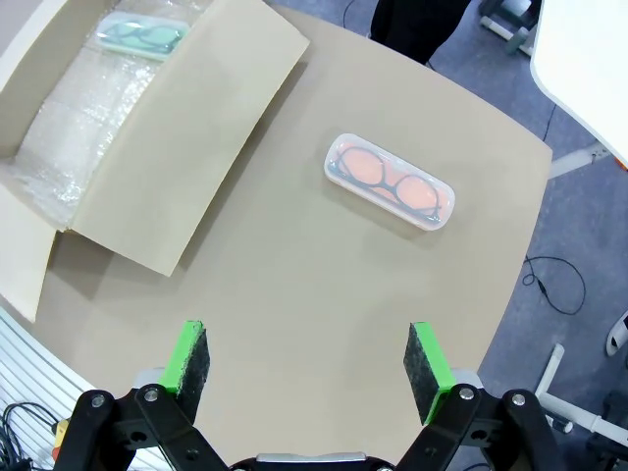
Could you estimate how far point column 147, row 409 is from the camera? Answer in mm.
approx. 84 millimetres
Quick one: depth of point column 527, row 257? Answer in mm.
approx. 1316 millimetres
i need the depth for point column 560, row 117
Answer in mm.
approx. 1363 millimetres
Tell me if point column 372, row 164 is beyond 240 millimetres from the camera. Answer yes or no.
yes
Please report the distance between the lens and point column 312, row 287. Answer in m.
approx. 0.410 metres
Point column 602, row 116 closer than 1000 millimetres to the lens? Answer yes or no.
yes
